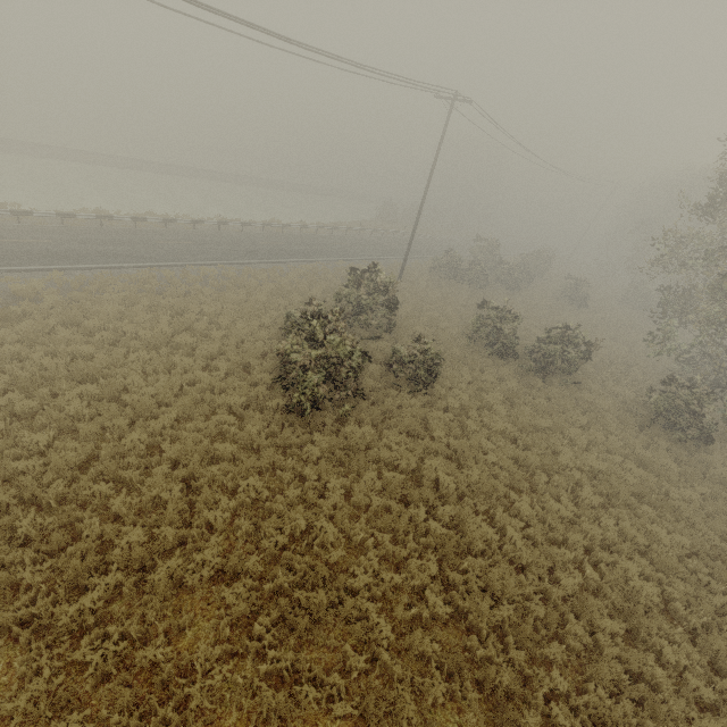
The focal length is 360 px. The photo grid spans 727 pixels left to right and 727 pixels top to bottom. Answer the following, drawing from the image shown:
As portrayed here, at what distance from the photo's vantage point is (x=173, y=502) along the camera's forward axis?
822 cm

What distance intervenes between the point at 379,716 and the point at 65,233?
2657cm

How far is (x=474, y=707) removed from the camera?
6324 mm

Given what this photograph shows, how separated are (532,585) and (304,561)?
17.8 feet

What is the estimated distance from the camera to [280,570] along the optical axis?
738 centimetres

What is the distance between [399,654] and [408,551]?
1.96 metres

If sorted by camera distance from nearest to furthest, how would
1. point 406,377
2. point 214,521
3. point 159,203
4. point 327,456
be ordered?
point 214,521 → point 327,456 → point 406,377 → point 159,203

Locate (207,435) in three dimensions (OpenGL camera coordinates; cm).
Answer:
(-453, -209, -1054)

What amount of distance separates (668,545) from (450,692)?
27.2 ft

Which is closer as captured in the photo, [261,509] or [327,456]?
[261,509]

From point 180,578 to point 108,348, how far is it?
9.35 metres

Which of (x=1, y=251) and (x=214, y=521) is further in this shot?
(x=1, y=251)

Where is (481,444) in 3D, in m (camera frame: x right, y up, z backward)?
(4.13, -2.85, -12.77)

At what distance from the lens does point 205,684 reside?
5590 mm

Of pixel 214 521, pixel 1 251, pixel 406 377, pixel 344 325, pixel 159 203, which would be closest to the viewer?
pixel 214 521

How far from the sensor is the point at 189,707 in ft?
18.3

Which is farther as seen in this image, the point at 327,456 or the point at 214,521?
the point at 327,456

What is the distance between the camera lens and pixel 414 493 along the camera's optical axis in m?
9.88

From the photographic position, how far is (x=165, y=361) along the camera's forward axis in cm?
1268

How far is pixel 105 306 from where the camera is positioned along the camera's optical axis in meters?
14.4

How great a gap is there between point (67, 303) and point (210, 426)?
960 cm

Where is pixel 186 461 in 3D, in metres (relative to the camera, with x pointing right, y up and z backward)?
(-4.49, -2.50, -9.23)
